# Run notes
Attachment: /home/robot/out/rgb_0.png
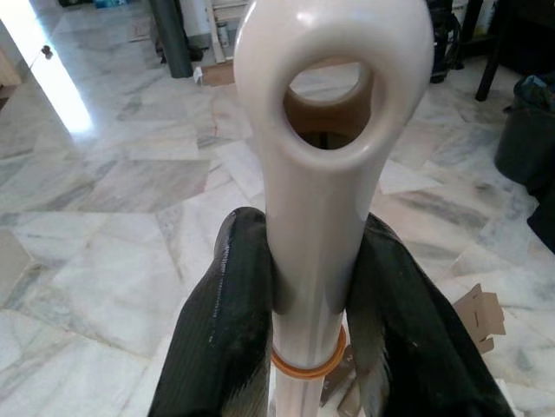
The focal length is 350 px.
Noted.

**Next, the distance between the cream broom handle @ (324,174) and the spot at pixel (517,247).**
It's about 44.7 inches.

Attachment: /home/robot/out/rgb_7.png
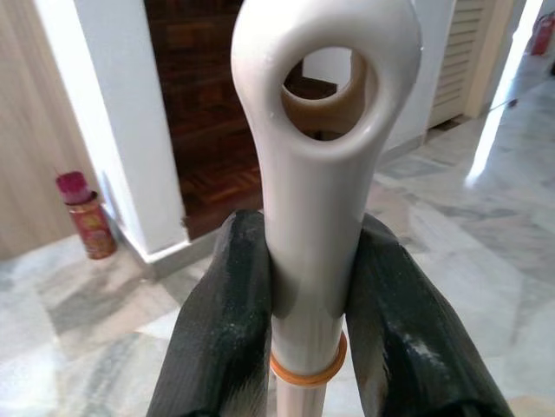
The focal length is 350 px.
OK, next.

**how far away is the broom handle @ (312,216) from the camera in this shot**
It's 2.6 inches away.

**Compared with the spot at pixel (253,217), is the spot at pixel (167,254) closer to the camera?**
Nope

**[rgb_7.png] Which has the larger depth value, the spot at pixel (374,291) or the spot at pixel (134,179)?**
It's the spot at pixel (134,179).

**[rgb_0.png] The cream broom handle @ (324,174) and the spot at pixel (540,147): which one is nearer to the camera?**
The cream broom handle @ (324,174) is in front.

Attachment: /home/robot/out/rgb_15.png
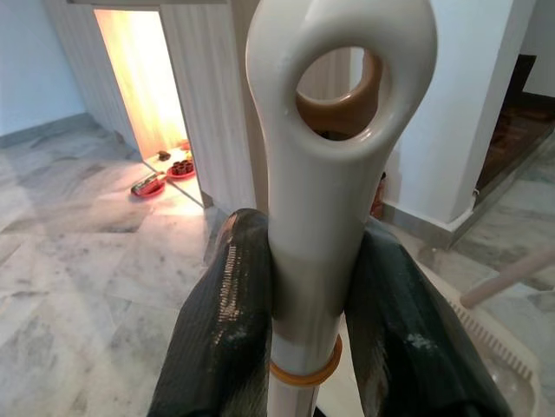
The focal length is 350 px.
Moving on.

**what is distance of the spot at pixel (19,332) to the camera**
39.7 inches, roughly.

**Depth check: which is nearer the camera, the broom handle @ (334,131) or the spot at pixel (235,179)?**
The broom handle @ (334,131) is the nearer one.

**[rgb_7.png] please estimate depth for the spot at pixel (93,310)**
It's roughly 40.1 inches from the lens.

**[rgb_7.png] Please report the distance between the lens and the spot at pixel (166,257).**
Somewhere near 43.0 inches.

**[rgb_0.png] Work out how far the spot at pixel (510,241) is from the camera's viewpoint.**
Approximately 39.2 inches.

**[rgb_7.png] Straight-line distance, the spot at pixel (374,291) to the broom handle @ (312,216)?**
0.7 inches

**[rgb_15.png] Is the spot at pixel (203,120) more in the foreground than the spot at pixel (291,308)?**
Nope

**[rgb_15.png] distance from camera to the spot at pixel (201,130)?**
About 46.2 inches from the camera.

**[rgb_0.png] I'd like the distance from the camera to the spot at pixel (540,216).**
39.2 inches from the camera.

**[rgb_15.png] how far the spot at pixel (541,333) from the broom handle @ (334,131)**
Straight line: 43.6 inches.

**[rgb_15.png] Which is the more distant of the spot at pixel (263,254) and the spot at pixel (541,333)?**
The spot at pixel (541,333) sits farther back.

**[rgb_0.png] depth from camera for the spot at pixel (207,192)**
48.3 inches or so.

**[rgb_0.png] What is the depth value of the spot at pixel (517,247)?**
Approximately 38.6 inches.

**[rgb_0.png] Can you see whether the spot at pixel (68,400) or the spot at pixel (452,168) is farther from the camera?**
The spot at pixel (452,168), I'd say.

